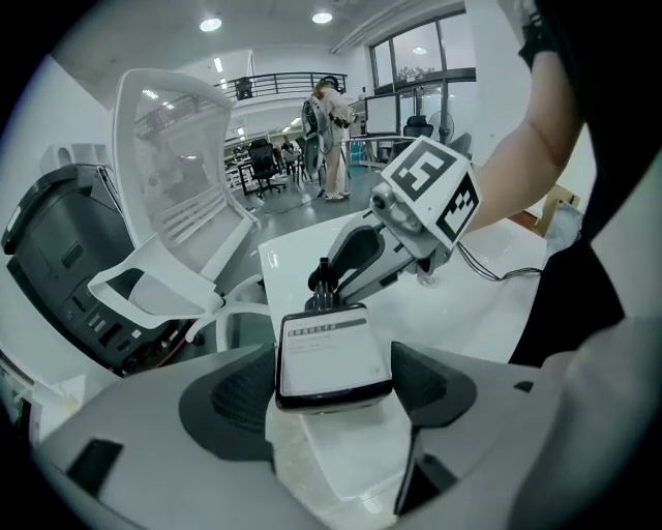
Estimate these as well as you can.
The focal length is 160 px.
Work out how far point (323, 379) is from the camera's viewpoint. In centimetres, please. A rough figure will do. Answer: It's about 7 centimetres away.
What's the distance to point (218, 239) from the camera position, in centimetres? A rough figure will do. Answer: About 41 centimetres.
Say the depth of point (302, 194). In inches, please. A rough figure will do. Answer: Close to 101 inches.
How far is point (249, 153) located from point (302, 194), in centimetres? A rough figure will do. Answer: About 143 centimetres, straight-line.
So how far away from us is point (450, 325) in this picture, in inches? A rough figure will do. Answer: It's roughly 11 inches from the lens.
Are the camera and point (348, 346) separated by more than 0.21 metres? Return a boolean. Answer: False
